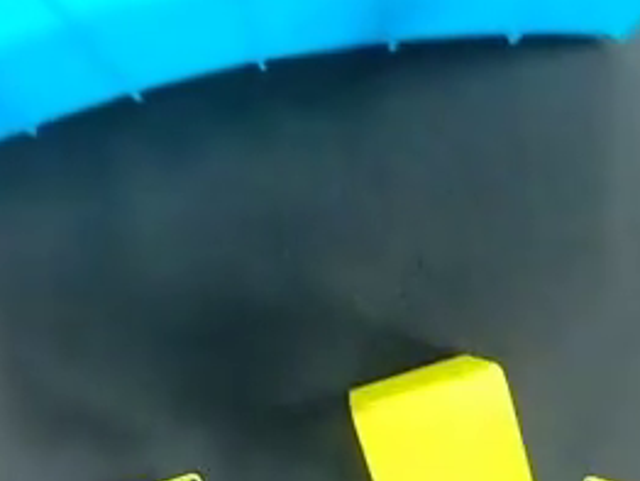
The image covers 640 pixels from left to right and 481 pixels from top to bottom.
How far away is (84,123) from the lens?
0.446ft

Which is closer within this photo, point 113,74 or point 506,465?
point 506,465

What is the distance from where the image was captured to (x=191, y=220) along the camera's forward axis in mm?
130

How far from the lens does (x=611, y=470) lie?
11.5 cm

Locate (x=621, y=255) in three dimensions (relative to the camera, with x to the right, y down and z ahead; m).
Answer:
(0.083, 0.002, 0.125)

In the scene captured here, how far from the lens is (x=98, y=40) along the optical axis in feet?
0.33

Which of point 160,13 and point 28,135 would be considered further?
point 28,135

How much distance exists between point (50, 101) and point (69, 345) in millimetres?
65

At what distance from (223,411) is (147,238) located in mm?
48

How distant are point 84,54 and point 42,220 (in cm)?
5.2

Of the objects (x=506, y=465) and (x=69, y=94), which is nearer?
(x=506, y=465)

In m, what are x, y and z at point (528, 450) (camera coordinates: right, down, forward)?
(0.053, 0.054, 0.117)

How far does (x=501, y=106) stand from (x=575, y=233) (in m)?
0.04

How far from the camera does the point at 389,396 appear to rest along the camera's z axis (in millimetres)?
94

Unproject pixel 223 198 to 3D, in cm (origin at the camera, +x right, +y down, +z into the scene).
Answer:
(-2.5, -1.1, 13.0)

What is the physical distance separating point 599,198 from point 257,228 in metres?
0.09

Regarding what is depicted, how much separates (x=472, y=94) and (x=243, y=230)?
0.234ft

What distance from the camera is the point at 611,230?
0.412ft

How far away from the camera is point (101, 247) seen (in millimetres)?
130

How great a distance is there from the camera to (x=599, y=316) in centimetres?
12.2

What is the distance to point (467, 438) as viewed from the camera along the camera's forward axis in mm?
90
